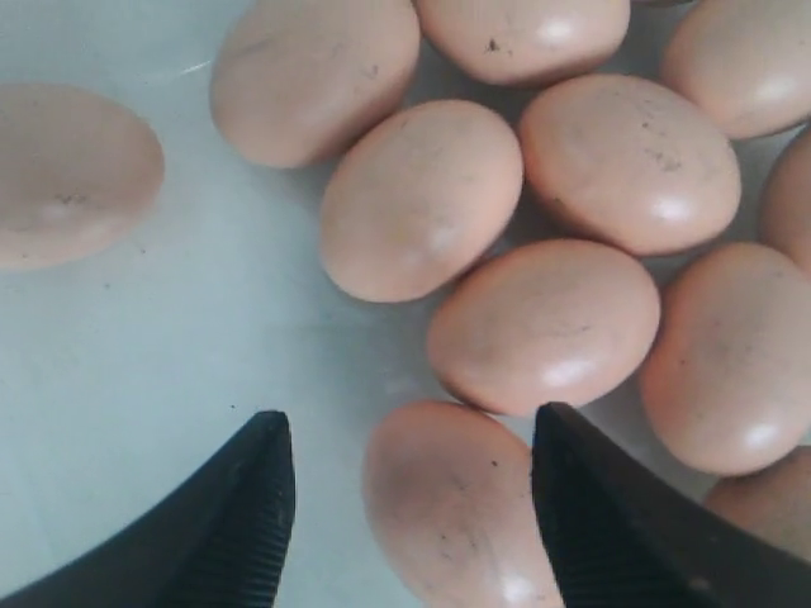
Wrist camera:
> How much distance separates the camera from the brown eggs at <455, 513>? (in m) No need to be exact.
0.13 meters
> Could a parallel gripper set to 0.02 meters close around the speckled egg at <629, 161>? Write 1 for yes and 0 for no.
0
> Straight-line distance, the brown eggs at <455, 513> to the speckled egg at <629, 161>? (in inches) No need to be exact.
3 inches
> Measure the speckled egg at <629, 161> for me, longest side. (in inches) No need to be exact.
2 inches
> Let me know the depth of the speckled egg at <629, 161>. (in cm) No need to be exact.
14 centimeters
